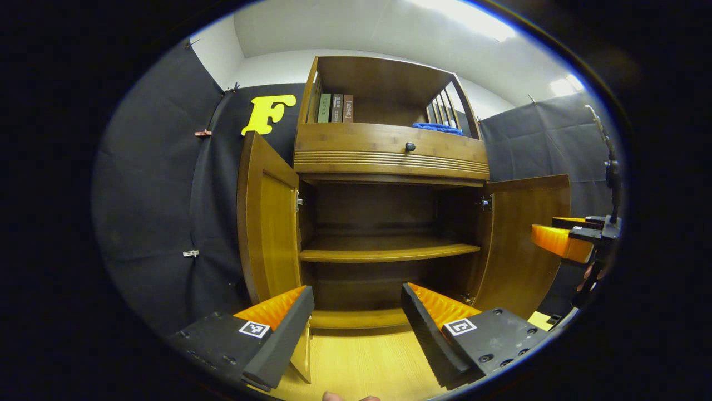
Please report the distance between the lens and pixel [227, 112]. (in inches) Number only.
29.2
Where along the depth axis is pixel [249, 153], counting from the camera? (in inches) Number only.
5.1
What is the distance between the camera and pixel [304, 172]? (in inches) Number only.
16.1
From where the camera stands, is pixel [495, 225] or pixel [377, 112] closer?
pixel [495, 225]
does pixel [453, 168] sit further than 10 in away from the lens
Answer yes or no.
yes
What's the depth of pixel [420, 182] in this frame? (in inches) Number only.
17.1
